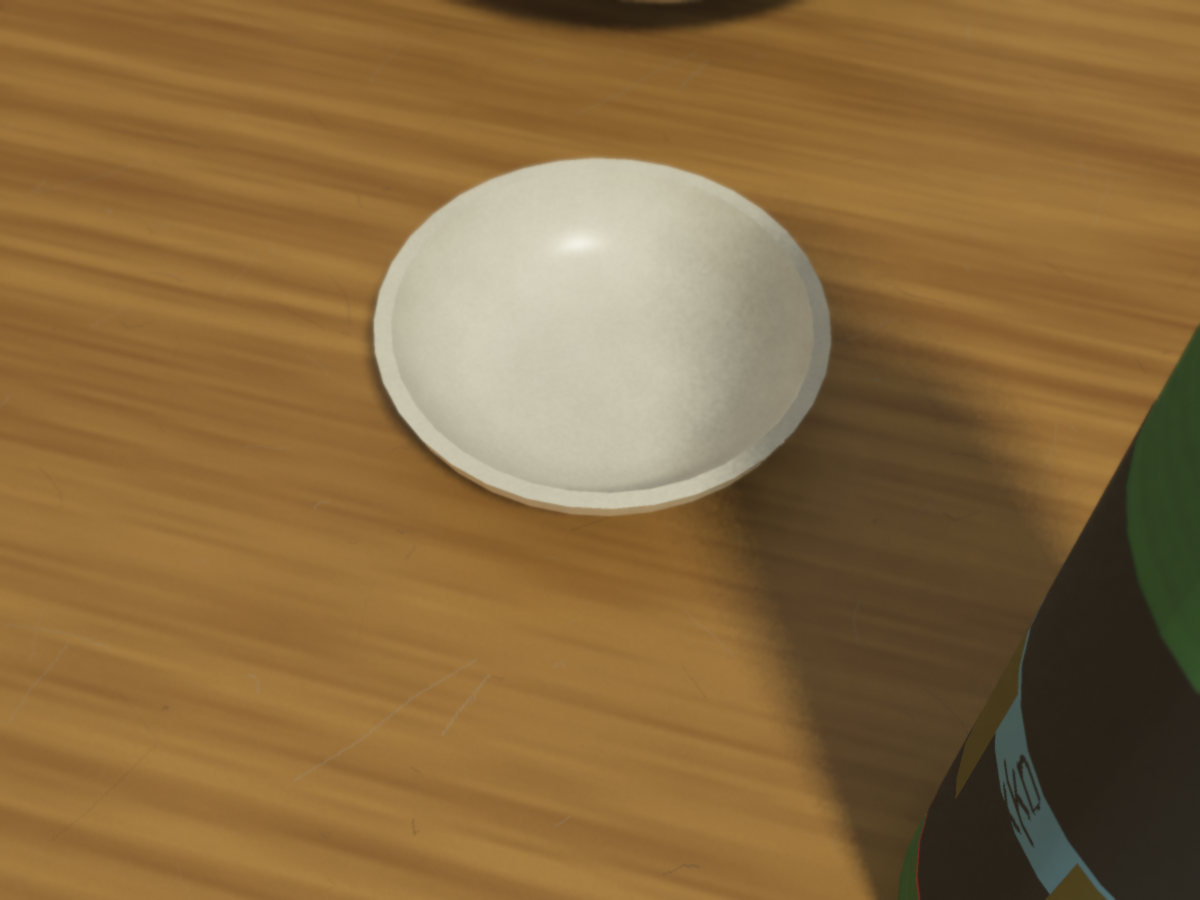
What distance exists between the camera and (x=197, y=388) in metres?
0.258

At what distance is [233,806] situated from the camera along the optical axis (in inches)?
8.34

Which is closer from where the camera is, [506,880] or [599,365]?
[506,880]

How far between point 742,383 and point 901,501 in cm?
3.5

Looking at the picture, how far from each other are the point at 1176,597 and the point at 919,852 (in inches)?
3.71

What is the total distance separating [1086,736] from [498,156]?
19.9 centimetres

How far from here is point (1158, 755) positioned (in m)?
0.118

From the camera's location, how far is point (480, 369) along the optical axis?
256mm

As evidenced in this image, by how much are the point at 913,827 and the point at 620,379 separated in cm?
9.4

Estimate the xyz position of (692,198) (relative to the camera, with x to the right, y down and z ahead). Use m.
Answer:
(0.018, -0.048, 0.264)

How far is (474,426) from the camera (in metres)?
0.247

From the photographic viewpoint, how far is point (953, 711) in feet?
0.729

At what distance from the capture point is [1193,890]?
0.404ft

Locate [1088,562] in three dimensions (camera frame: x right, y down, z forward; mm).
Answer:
(45, 10, 129)

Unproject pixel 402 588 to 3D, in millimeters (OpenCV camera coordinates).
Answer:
(-33, 23, 234)

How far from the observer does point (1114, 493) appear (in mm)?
125

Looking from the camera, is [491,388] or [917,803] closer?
[917,803]

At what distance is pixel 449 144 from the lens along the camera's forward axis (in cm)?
29.6

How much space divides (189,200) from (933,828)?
19.3cm

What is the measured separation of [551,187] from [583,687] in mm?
98

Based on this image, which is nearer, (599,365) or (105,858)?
(105,858)
